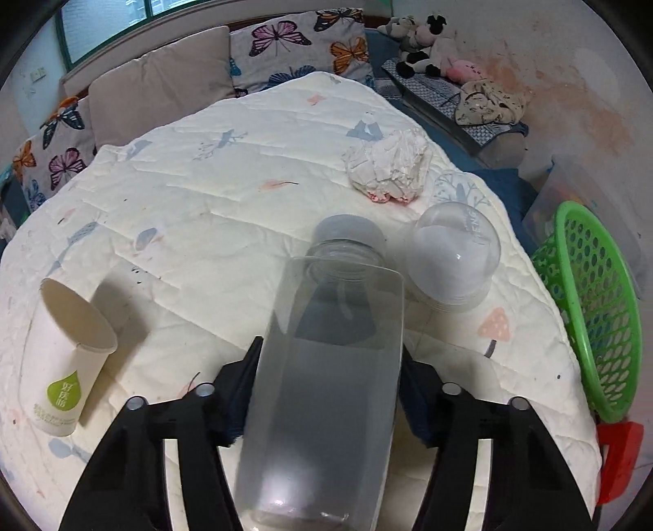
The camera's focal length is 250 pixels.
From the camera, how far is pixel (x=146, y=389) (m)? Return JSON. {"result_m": 0.11}
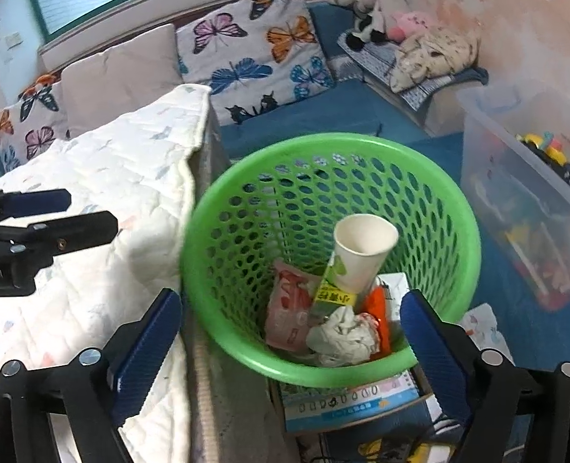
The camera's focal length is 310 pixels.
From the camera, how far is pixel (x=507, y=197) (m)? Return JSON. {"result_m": 0.46}
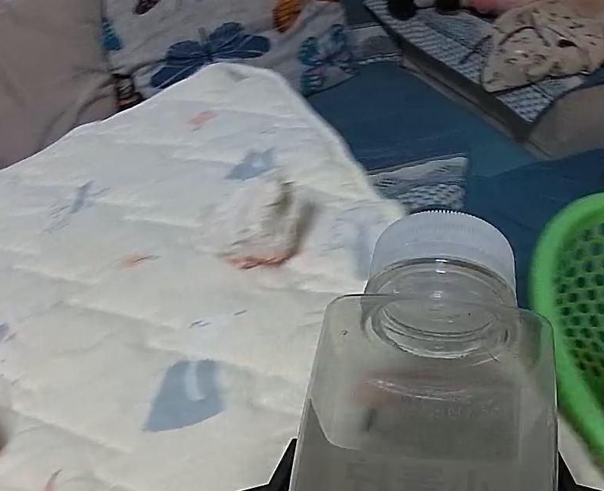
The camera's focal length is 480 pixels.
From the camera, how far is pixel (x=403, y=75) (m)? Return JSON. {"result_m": 1.19}
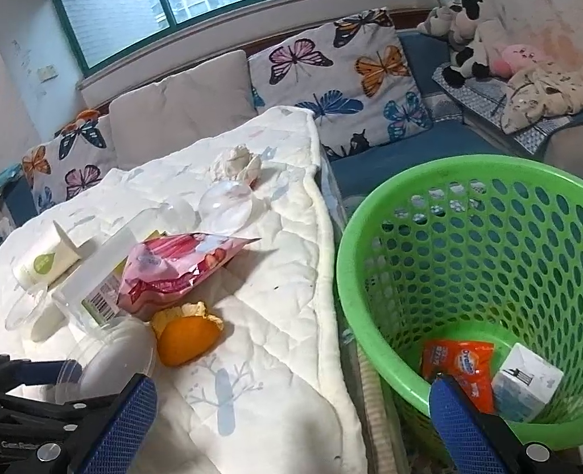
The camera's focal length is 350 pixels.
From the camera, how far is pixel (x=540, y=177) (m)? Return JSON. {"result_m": 0.27}
